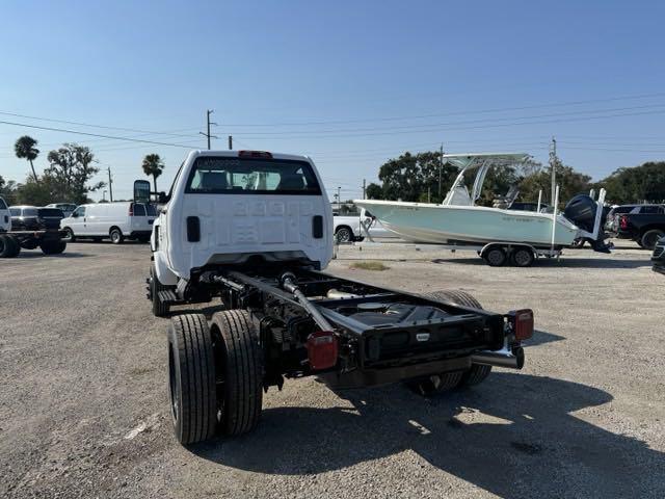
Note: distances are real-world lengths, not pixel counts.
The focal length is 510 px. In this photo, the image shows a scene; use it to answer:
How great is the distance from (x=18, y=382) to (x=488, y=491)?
4475 mm

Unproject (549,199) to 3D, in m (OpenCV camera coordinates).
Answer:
(22.70, -5.28, 53.84)

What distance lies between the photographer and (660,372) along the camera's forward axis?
521cm

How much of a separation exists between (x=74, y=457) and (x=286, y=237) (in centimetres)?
328

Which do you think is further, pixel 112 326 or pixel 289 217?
pixel 112 326

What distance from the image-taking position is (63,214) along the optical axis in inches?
1209

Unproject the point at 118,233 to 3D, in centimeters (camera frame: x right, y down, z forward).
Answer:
(-1026, -77, 2469)

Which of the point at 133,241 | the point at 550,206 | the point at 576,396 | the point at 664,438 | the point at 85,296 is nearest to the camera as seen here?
the point at 664,438

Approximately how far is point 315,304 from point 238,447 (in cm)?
123

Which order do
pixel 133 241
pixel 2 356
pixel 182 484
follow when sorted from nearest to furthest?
pixel 182 484
pixel 2 356
pixel 133 241

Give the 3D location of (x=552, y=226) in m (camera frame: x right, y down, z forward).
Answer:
(6.45, -0.69, 15.09)

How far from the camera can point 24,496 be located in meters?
3.01

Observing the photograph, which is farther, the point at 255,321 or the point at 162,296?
the point at 162,296

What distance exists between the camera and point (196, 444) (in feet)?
11.9

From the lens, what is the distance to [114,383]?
497 cm

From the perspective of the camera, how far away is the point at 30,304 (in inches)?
362

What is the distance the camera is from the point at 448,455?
347 cm

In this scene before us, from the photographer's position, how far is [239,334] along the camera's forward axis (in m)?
3.55

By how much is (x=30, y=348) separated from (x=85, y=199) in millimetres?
79607

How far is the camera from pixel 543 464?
11.1 feet

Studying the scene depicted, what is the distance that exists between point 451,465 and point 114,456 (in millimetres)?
2258

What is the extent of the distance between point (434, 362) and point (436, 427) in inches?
32.8

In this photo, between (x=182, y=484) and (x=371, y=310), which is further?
(x=371, y=310)
